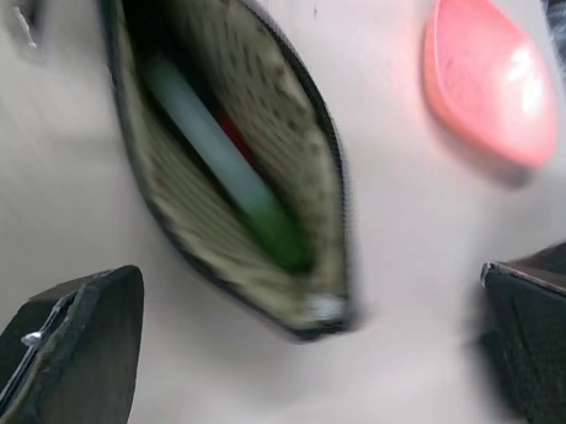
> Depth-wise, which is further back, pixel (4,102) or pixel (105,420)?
pixel (4,102)
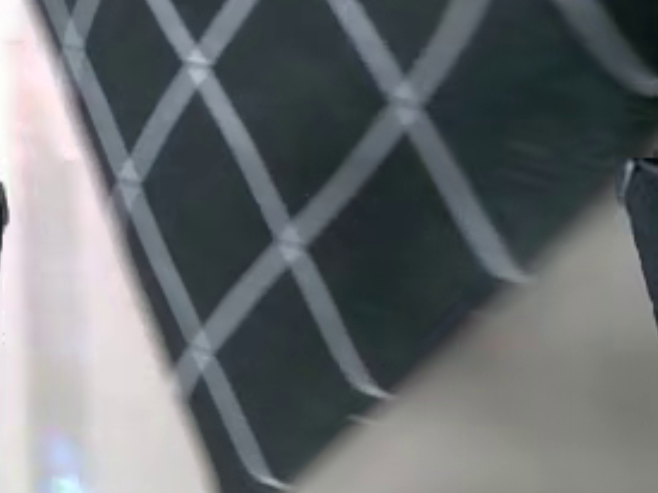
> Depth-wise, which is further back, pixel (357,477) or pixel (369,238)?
pixel (357,477)
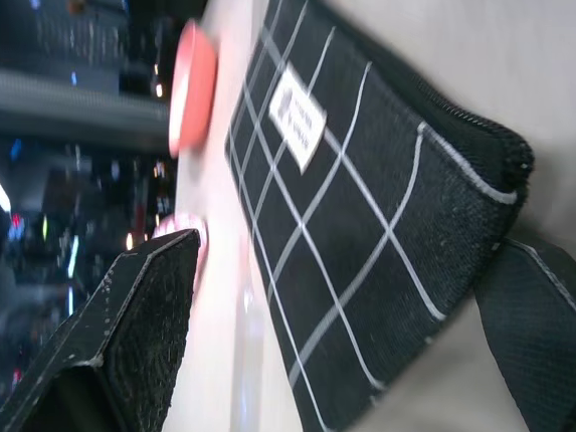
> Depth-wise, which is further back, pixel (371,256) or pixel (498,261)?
pixel (371,256)
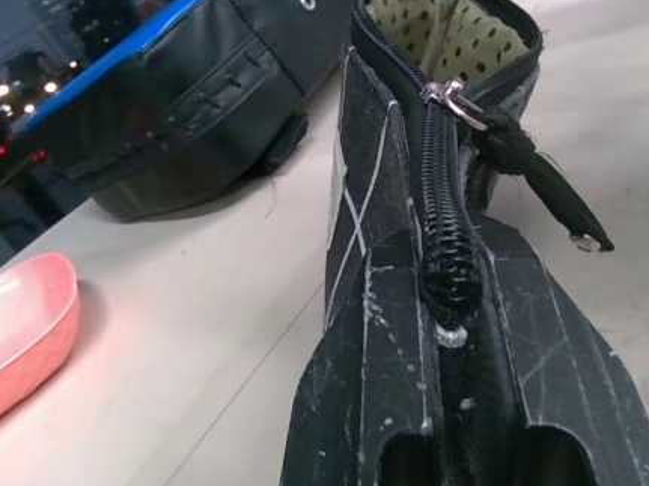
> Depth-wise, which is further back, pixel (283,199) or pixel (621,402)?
pixel (283,199)
